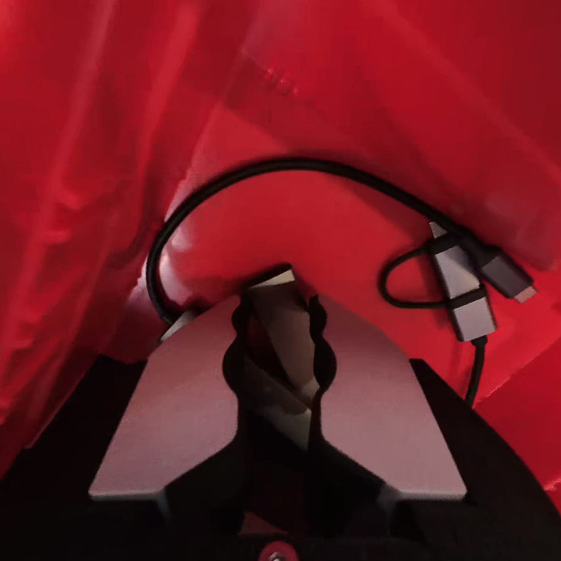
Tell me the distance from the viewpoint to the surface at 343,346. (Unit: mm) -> 96 mm.
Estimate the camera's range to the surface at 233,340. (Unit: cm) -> 9.8 cm.
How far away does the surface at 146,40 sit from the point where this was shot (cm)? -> 5.7 cm.
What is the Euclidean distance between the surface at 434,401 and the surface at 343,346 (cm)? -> 2.8 cm.
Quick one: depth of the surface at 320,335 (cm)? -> 10.1 cm.
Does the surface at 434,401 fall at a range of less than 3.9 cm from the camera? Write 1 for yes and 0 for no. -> 0
